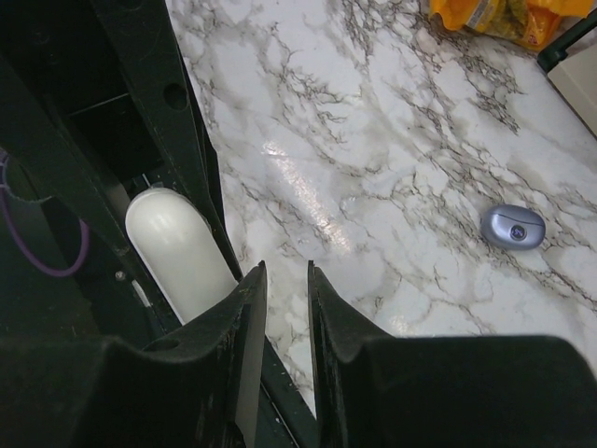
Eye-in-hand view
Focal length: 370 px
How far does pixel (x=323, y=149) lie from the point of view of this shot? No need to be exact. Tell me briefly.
Around 445 millimetres.
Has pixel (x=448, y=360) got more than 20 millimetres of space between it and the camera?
Yep.
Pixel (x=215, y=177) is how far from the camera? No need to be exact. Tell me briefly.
It's about 163 millimetres away.
